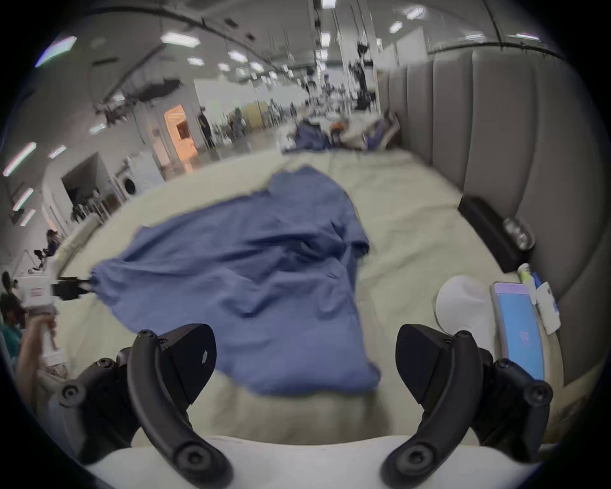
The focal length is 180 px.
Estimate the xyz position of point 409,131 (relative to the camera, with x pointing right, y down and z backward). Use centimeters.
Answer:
(35.5, -38.9, -47.4)

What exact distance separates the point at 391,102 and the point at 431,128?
290 mm

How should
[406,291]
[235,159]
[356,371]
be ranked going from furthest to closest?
[235,159] > [406,291] > [356,371]

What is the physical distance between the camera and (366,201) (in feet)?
1.052

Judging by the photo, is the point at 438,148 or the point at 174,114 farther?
the point at 174,114

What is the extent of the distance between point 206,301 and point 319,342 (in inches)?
6.16

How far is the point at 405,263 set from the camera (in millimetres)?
203

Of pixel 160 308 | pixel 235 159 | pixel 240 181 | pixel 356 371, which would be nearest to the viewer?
pixel 356 371

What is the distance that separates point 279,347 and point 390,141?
72.0 centimetres

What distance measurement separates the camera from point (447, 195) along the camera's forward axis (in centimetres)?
29.2

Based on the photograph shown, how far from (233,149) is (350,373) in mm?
5294

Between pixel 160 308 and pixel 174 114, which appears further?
pixel 174 114

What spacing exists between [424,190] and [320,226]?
0.251 metres

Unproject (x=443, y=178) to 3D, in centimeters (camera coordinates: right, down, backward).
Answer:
(34.3, -16.6, -34.7)

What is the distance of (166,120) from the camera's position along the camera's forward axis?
4.437m

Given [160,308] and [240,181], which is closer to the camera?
[160,308]

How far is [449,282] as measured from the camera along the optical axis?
151 millimetres

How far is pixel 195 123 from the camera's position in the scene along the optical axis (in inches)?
188.78

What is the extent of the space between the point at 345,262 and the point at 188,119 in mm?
7724

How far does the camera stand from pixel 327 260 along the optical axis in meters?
0.228

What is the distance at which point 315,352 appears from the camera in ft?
0.471

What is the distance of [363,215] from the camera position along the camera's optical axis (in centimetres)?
28.8

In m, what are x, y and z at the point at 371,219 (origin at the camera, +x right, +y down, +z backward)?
(0.106, -0.041, -0.278)
